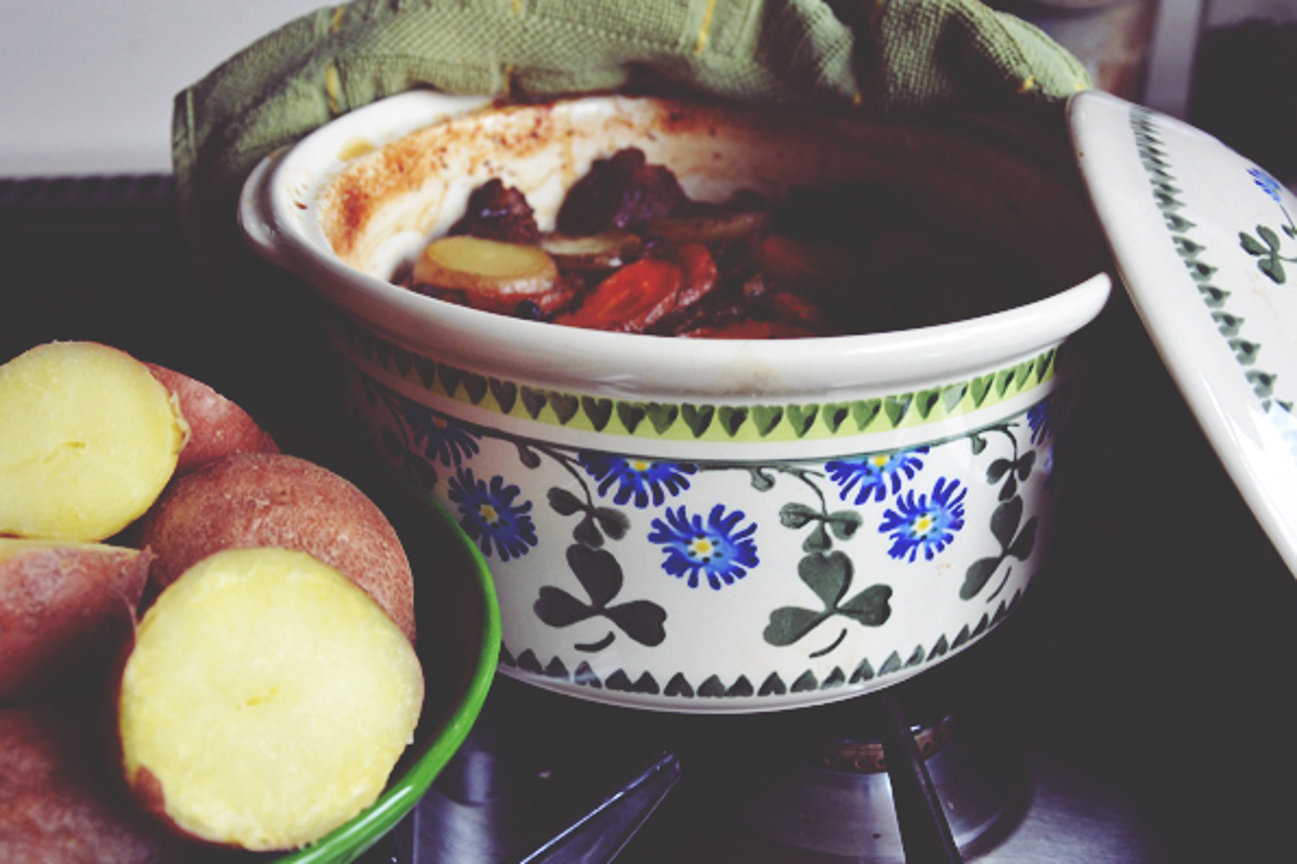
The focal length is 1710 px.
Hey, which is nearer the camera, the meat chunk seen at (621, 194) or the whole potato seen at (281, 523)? The whole potato.
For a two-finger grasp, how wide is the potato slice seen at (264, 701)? 0.061 m.
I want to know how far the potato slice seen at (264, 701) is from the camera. 0.341 m.
